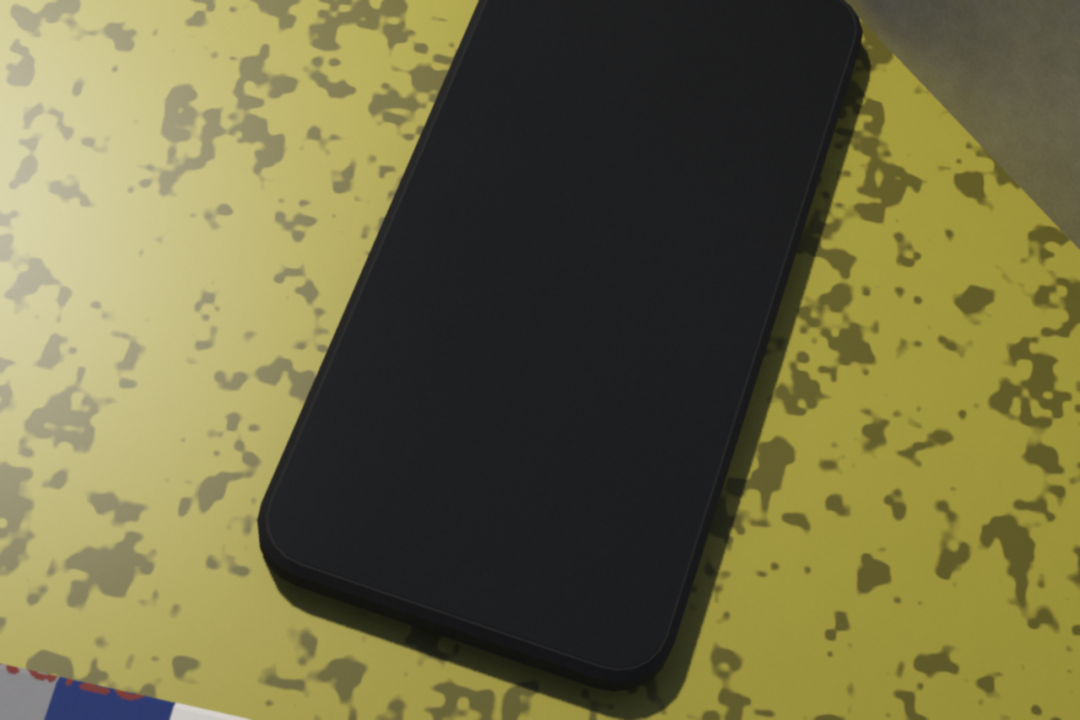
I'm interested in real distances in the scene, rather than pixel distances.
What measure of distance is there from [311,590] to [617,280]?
0.08 m

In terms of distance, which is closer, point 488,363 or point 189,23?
point 488,363

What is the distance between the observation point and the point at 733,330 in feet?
1.22

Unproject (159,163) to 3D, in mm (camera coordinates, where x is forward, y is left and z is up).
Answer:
(389, 73, 38)

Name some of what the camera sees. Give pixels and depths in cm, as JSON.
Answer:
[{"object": "phone", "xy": [564, 327], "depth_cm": 37.0}]

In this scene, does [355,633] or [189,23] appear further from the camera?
[189,23]

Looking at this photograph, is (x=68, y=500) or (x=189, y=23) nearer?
(x=68, y=500)

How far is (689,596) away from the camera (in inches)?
14.04

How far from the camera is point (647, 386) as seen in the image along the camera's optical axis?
0.37 metres

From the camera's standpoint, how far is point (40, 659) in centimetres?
34.2

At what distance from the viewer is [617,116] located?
39.3 centimetres

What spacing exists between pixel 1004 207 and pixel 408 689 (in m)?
0.15

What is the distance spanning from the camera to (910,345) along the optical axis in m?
0.38

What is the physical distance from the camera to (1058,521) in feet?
1.21

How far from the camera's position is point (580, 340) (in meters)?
0.37

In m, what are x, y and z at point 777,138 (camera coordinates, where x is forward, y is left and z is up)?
(0.393, -0.046, 0.043)

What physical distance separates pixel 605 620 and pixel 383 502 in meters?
0.04

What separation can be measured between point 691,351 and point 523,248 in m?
0.04
